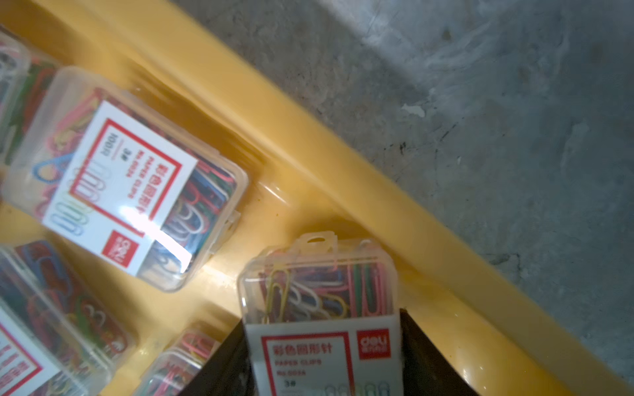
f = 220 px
| the red label @ <373, 340> grip opening | 1.0 cm |
| the yellow tray distance from viewpoint | 10.1 cm |
| true distance the yellow tray @ <294, 183> to the red label @ <373, 340> | 6.4 cm |
| the red label @ <373, 340> depth | 7.3 cm |
